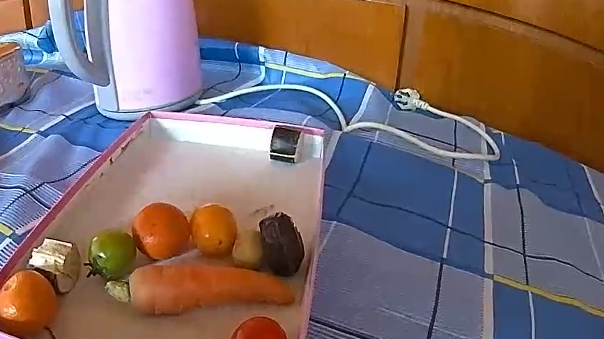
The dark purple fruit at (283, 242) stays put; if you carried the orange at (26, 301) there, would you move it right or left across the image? Right.
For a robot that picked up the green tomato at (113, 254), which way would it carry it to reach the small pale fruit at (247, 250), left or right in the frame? Right.
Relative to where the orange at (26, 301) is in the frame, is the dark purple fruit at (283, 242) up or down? Up.
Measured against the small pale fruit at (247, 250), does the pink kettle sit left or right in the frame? Left.
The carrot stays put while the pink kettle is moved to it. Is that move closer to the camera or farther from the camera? Closer.
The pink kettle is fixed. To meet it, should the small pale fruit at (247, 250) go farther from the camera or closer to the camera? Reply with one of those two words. Farther.
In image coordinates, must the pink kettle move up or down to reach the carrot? Down.
